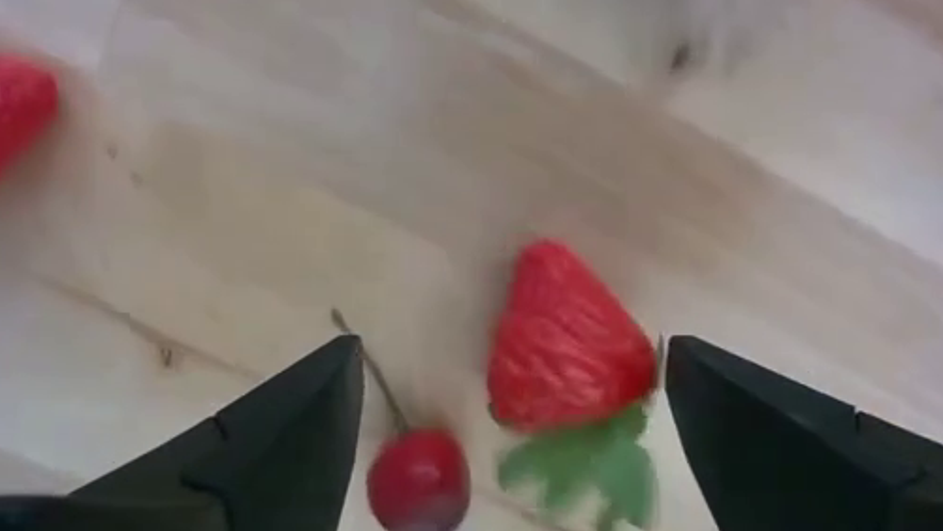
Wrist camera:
Q1. Printing this photo line by line beginning at the top, would the small strawberry near (575, 354) start printing earlier than the small cherry near (420, 482)?
A) no
B) yes
A1. B)

Q2. Moving a pointer leftward across the image, is the small strawberry near (575, 354) reached after the small cherry near (420, 482)?
A) yes
B) no
A2. B)

Q3. Moving a pointer rightward across the image, is the small strawberry near (575, 354) reached after the small cherry near (420, 482)?
A) no
B) yes
A3. B)

